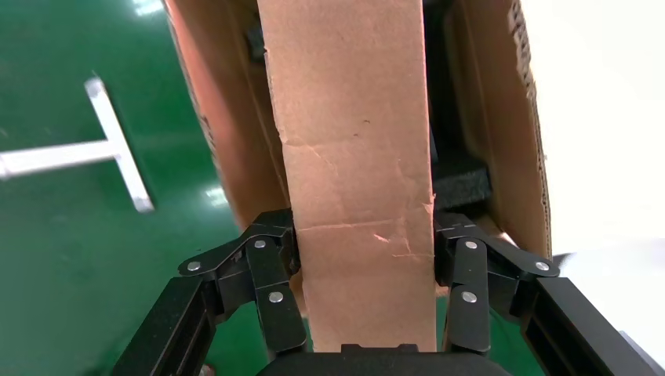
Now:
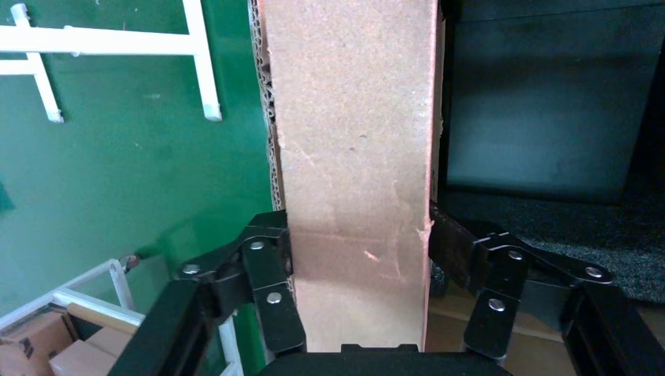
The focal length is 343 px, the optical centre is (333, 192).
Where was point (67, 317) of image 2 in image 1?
out of view
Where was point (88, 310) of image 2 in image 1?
out of view
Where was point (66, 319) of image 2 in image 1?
out of view
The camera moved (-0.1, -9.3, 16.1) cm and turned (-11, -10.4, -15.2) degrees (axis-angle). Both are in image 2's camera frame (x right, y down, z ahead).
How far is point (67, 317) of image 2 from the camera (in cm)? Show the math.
Same point in image 1: out of view, so can't triangulate
Depth by eye ~ 152.6 cm
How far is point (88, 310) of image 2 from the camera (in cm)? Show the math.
Same point in image 1: out of view, so can't triangulate
Depth by eye ~ 148.9 cm
